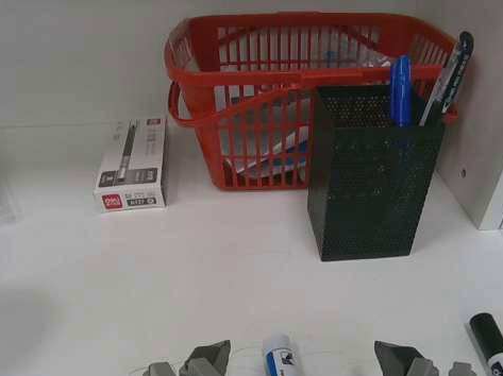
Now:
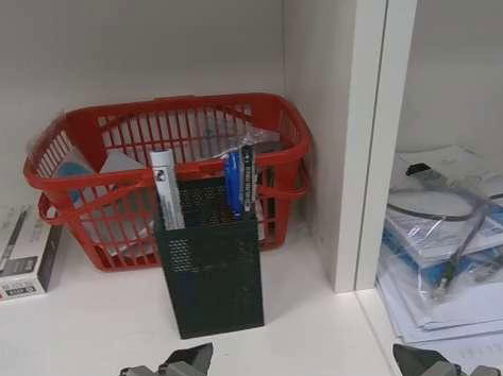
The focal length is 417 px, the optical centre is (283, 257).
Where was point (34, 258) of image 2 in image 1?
[154, 169]
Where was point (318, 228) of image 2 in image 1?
[458, 162]
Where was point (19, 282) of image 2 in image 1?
[142, 191]
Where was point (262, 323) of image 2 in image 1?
[407, 252]
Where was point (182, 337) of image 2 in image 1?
[323, 259]
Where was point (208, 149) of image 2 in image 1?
hidden
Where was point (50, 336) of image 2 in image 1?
[179, 247]
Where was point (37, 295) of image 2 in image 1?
[157, 209]
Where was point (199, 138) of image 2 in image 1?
[319, 61]
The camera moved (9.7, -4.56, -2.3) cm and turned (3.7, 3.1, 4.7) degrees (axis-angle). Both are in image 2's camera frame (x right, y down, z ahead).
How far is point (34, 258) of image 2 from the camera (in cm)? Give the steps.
Same point in image 1: (154, 169)
Lens distortion: small
With the camera's turn undone = (154, 169) rotated by (-3.7, -3.1, -4.7) degrees = (125, 207)
Shift in x = 125 - 34 = 91 px
Pixels from centre = 125 - 283 = -158 px
Depth = (focal length * move right - pixels from centre * move ahead) / shift = (417 * 9.7 - (-158) * (-2.3)) / 91 = (4044.9 - 363.4) / 91 = 3681.5 / 91 = 40.5 cm
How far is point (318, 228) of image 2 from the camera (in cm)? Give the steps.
Same point in image 1: (458, 162)
Lens distortion: small
With the camera's turn undone = (458, 162) rotated by (-3.7, -3.1, -4.7) degrees = (423, 179)
Shift in x = 423 - 318 = 105 px
Pixels from centre = 423 - 283 = 140 px
Depth = (focal length * move right - pixels from centre * move ahead) / shift = (417 * 9.7 - 140 * (-2.3)) / 105 = (4044.9 - (-322)) / 105 = 4366.9 / 105 = 41.6 cm
